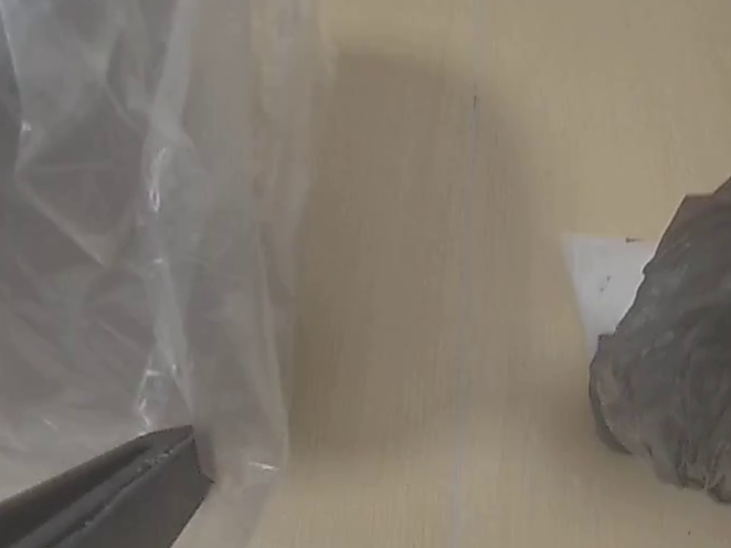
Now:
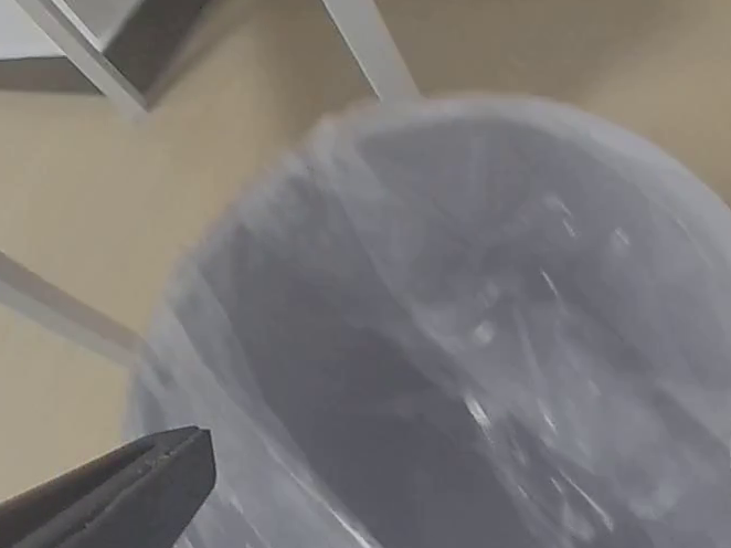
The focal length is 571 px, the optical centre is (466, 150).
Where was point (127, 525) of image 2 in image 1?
on the gripper
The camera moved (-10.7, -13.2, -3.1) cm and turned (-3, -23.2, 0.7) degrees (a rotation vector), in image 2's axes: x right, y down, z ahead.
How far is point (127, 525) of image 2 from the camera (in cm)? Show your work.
In image 1: it moves with the camera, so can't triangulate
Estimated depth ≈ 6.4 cm
